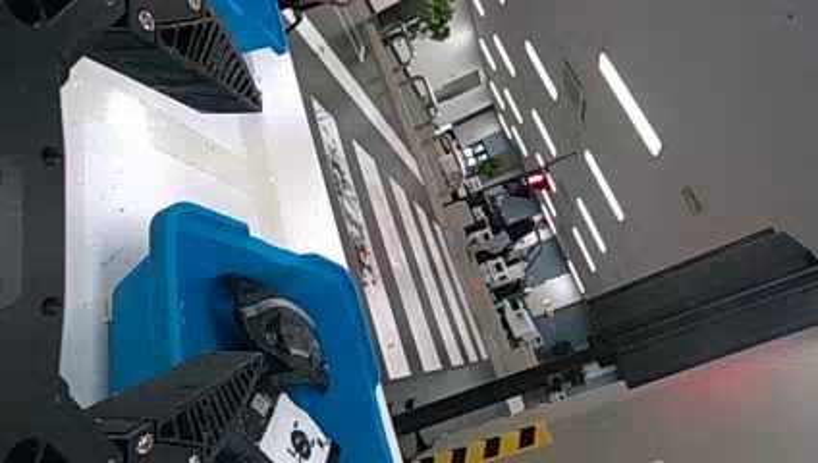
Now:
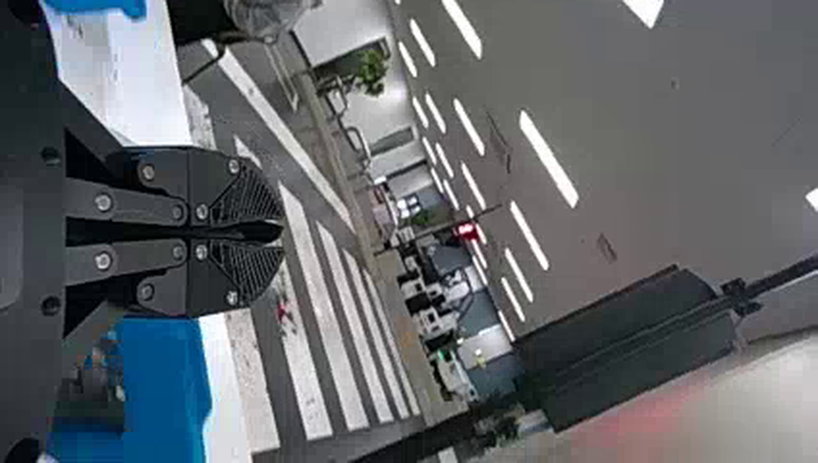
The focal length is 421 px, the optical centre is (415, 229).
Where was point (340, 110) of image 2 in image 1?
[406, 59]
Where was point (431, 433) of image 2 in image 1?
[503, 383]
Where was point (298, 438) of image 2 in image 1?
[382, 378]
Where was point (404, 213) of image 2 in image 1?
[470, 161]
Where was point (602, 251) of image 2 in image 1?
[687, 202]
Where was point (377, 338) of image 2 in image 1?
[446, 286]
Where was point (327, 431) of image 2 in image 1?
[406, 372]
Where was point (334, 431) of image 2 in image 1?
[412, 372]
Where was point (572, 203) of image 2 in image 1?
[654, 153]
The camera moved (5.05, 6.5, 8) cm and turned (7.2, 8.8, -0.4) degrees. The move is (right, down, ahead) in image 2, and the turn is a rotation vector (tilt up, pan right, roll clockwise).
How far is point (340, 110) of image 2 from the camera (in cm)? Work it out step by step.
Match in image 1: (406, 59)
Lens distortion: small
Without the rotation = (406, 59) rotated by (-7.2, -8.8, 0.4) degrees = (343, 116)
Shift in y = 116 - 110 = 6 px, too small to triangulate
Depth by eye: about 854.7 cm
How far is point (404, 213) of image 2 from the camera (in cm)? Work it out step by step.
Match in image 1: (470, 161)
Lens distortion: small
Without the rotation = (470, 161) rotated by (-7.2, -8.8, 0.4) degrees = (405, 215)
Shift in y = 215 - 213 = 2 px, too small to triangulate
Depth by eye: about 914.7 cm
